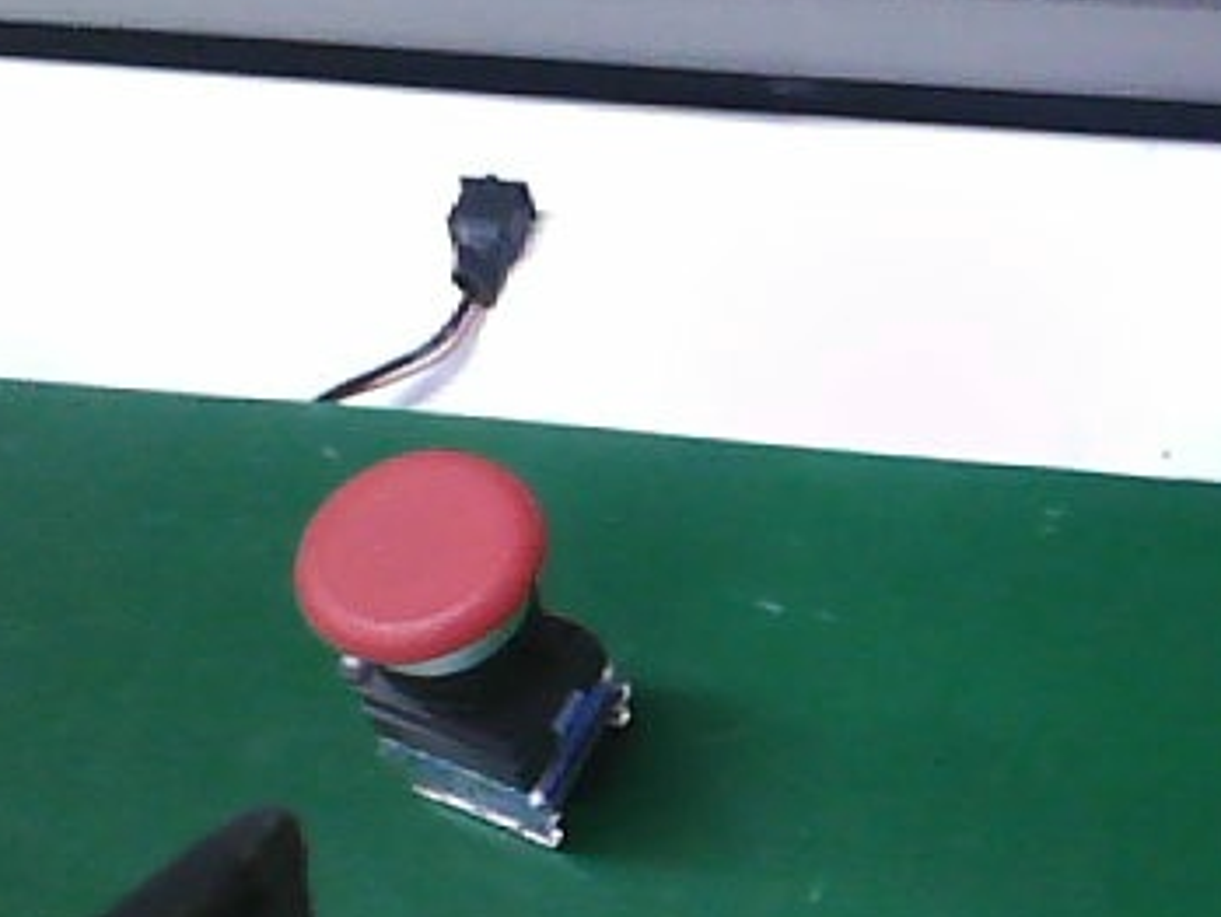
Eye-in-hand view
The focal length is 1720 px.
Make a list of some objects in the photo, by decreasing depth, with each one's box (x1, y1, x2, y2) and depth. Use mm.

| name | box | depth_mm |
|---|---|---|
| black cable connector | [318, 175, 539, 402] | 488 |
| red push button | [294, 452, 546, 668] | 259 |

